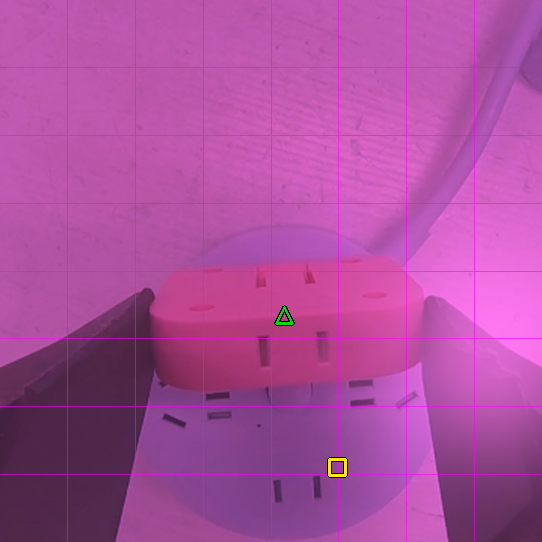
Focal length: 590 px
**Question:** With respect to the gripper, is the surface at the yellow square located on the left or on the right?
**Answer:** right

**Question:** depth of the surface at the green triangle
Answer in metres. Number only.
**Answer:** 0.128

